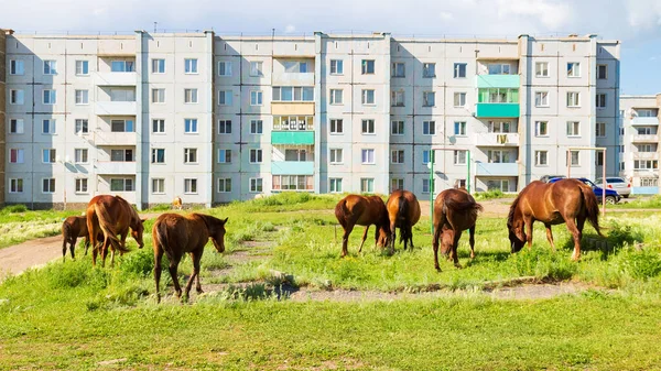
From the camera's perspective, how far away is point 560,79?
62781 mm

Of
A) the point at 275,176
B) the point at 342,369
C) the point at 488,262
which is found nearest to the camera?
the point at 342,369

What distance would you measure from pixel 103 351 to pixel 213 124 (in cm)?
5400

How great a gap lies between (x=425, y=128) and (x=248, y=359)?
56448mm

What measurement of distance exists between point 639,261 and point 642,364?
686 centimetres

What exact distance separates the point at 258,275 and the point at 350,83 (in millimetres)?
49063

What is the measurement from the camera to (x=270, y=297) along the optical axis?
12.7 m

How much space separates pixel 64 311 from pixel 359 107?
170 ft

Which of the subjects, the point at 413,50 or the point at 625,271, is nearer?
the point at 625,271

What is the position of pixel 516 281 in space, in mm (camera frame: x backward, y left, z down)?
(-14367, -4210, 2174)

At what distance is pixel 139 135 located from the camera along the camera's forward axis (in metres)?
61.0

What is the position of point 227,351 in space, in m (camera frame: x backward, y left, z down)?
(-8.86, 1.44, 2.33)

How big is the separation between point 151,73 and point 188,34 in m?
5.22

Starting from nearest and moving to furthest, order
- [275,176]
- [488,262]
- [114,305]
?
1. [114,305]
2. [488,262]
3. [275,176]

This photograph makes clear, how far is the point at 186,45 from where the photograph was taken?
6159cm

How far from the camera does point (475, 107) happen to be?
63.1 meters

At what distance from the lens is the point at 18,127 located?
61812mm

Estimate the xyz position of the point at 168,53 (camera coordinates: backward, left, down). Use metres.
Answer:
(-61.47, 15.77, -12.83)

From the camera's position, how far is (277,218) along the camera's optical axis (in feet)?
125

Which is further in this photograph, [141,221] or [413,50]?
[413,50]

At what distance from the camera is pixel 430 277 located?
48.7 ft

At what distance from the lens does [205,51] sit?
61500 mm

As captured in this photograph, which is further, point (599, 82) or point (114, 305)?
point (599, 82)
